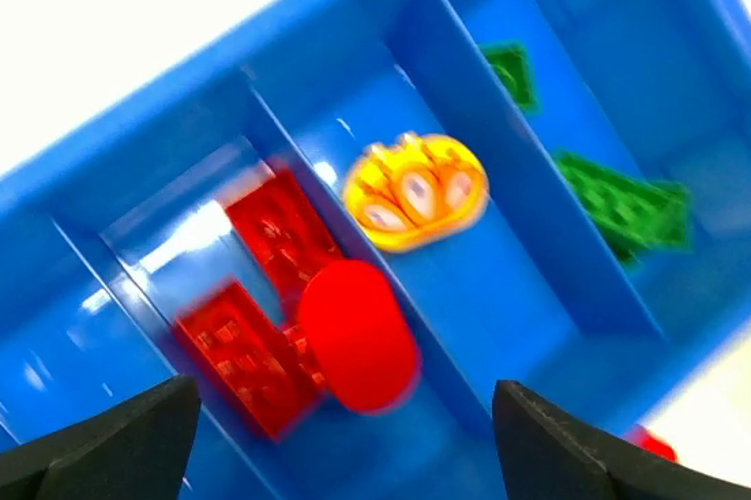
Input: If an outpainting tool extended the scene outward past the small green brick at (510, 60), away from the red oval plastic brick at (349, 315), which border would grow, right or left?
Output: Right
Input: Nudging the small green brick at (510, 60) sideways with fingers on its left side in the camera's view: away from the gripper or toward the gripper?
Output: Away from the gripper
